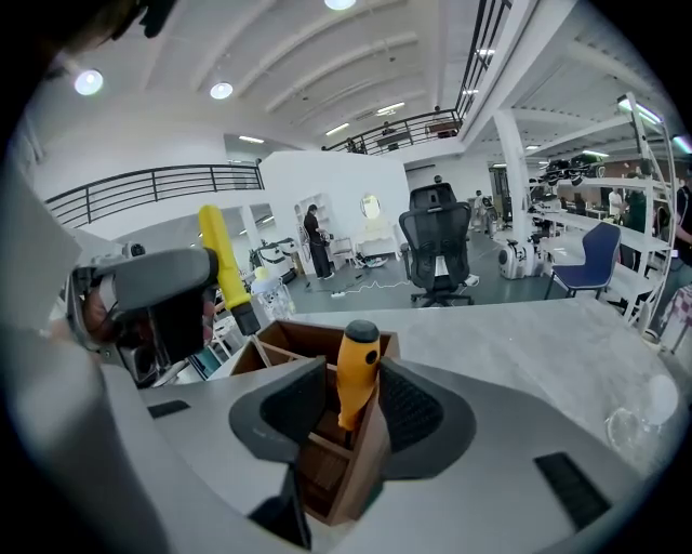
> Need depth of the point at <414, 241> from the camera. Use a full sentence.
The depth of the point at <414, 241> is 1.22 meters.
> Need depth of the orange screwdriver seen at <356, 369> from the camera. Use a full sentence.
The depth of the orange screwdriver seen at <356, 369> is 0.10 meters.
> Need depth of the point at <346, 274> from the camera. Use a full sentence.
The depth of the point at <346, 274> is 3.68 meters.
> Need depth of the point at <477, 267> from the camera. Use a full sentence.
The depth of the point at <477, 267> is 2.21 meters.
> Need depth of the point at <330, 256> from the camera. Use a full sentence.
The depth of the point at <330, 256> is 4.37 meters.
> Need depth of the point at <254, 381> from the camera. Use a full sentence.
The depth of the point at <254, 381> is 0.07 meters.
